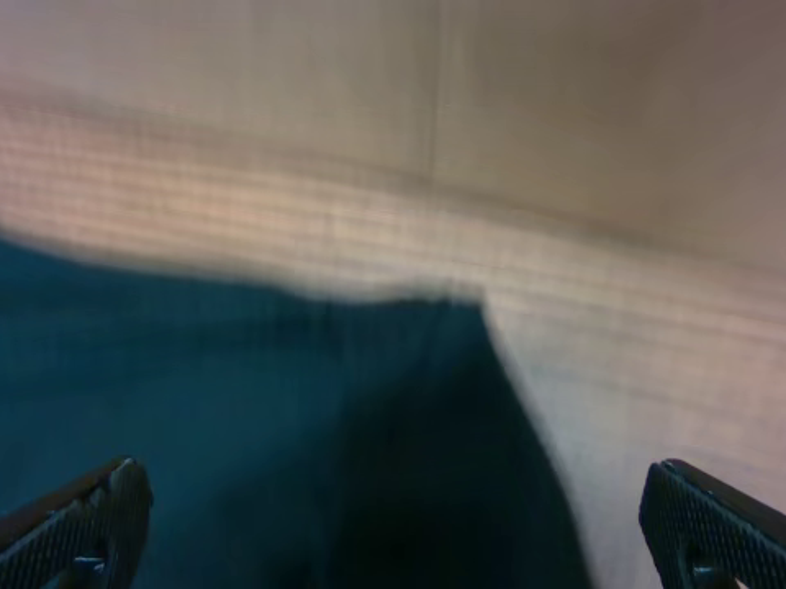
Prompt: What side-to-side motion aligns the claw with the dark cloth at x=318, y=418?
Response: It comes to 0.027m left.

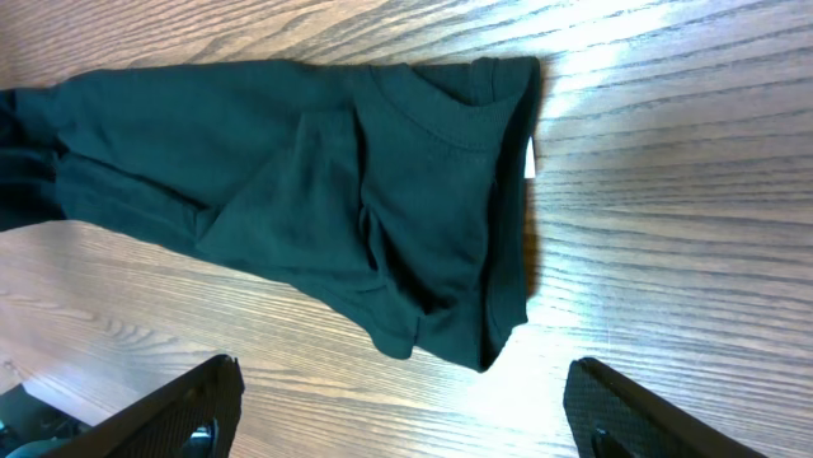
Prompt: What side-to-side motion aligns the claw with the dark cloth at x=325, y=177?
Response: It comes to 0.046m left.

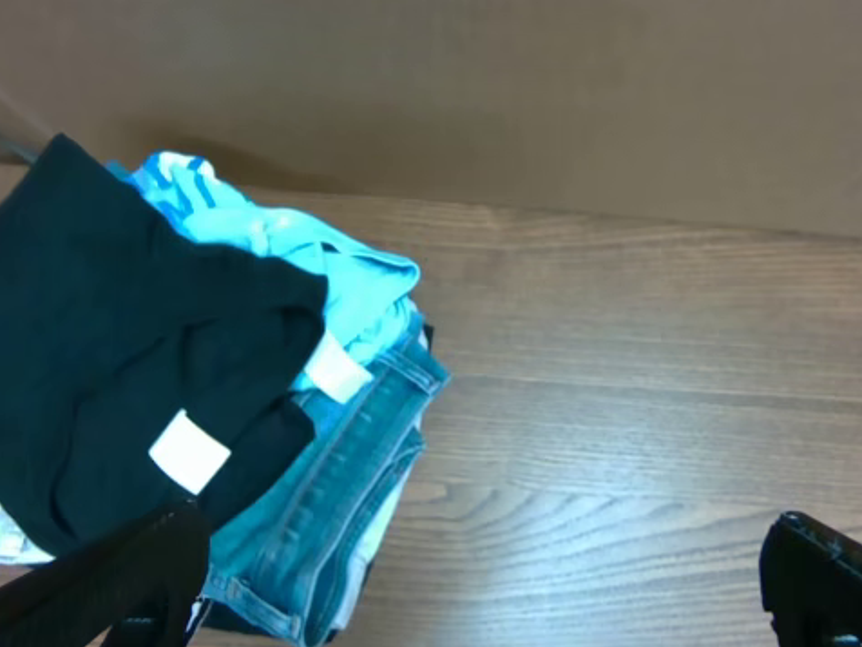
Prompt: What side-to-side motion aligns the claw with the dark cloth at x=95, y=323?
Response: It comes to 0.208m left.

